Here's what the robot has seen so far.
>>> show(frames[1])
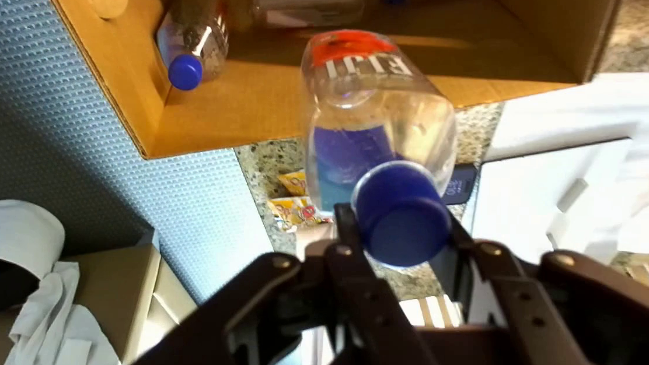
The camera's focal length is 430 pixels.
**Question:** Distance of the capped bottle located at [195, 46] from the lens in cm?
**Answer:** 41.8 cm.

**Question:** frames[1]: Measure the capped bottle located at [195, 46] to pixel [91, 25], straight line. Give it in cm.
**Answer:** 11.4 cm.

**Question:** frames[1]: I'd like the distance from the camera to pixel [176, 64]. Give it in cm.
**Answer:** 39.7 cm.

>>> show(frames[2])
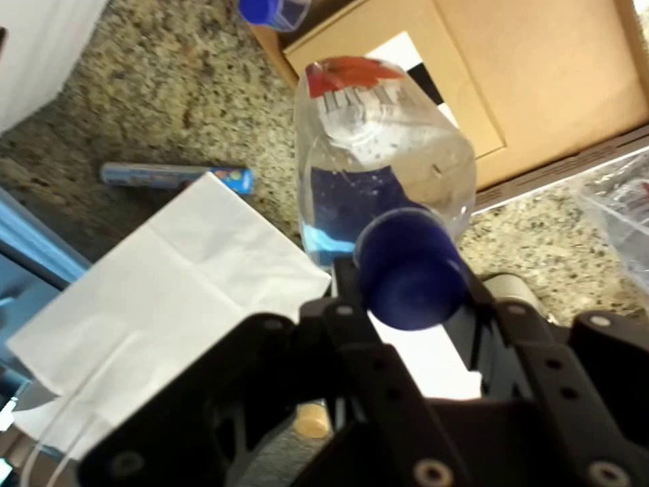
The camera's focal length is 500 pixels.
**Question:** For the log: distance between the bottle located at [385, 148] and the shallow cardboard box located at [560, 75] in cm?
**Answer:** 44.8 cm.

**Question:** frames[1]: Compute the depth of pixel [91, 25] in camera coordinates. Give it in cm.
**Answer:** 31.4 cm.

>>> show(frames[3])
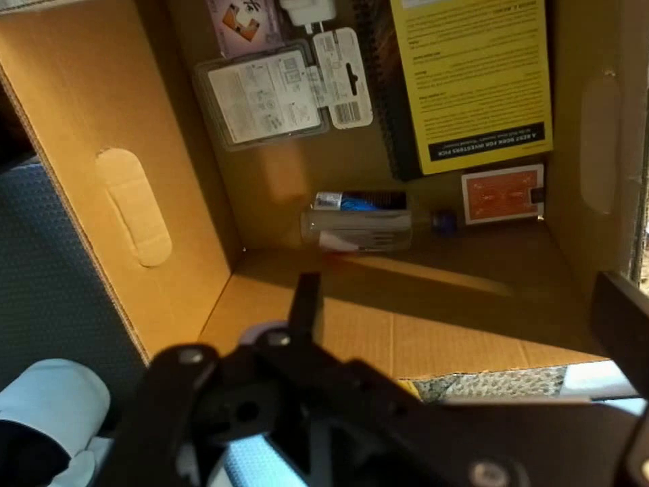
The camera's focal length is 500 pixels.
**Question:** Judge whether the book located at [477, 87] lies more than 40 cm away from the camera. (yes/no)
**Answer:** Yes.

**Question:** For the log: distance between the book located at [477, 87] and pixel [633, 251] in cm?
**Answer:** 23.1 cm.

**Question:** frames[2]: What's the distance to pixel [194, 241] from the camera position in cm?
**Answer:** 59.1 cm.

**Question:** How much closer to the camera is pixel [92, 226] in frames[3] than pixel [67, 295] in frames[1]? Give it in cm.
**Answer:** 138.4 cm.

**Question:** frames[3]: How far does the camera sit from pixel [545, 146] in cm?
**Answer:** 50.3 cm.

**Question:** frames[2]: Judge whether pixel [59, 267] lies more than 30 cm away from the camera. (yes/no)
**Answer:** Yes.

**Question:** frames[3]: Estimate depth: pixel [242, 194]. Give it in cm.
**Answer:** 61.6 cm.

